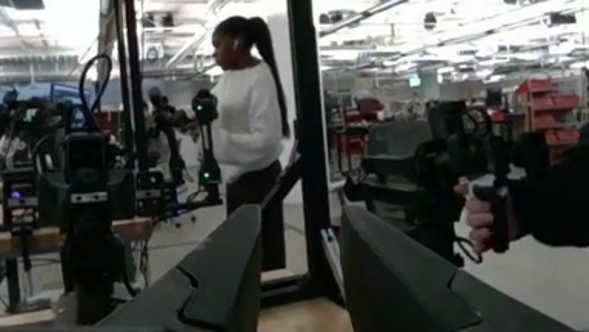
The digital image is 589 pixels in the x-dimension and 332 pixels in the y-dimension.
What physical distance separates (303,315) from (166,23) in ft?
16.730

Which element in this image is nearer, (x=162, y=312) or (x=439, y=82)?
(x=162, y=312)

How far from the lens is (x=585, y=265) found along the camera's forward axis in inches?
142.90

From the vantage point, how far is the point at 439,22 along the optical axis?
5.477m

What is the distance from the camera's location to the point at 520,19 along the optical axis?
17.931 feet

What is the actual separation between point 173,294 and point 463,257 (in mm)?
983

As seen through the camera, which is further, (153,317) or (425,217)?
(425,217)

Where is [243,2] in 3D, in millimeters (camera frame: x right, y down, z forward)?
(-561, -1791, 5348)

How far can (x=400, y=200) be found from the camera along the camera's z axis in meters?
0.988

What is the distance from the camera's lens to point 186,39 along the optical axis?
5.384 metres

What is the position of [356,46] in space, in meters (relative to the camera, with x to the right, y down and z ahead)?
(0.663, -1.307, 5.453)

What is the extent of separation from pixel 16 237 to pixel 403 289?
179.4cm

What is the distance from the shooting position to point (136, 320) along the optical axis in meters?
0.061

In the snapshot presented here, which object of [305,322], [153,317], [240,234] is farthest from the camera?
[305,322]

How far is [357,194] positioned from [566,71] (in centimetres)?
526.1

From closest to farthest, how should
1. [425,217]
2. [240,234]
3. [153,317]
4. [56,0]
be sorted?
[153,317] < [240,234] < [425,217] < [56,0]

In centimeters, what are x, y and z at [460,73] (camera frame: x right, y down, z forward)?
(182.4, -103.2, 557.6)

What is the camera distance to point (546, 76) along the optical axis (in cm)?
549.7

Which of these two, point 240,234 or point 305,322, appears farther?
point 305,322

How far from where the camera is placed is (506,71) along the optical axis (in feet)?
18.276

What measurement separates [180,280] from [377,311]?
3.3cm

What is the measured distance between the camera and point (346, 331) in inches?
28.03

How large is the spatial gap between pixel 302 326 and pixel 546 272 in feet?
10.876
